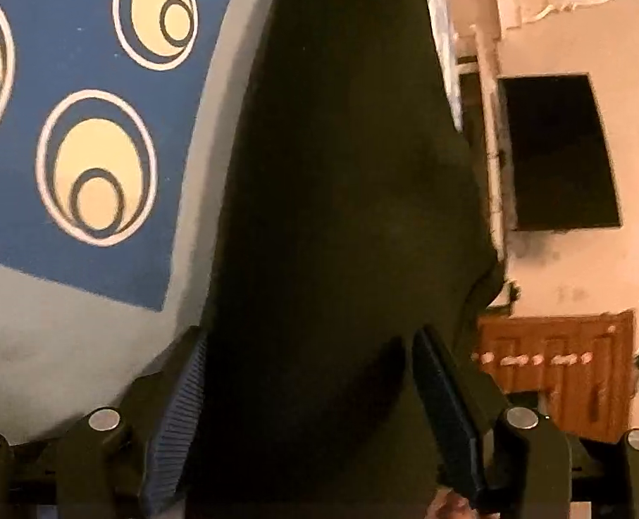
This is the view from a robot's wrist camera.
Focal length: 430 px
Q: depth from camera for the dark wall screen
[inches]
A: 69.9
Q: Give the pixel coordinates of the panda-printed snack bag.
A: not found
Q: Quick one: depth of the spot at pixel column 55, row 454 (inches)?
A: 2.6
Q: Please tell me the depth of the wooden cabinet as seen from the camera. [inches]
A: 54.0
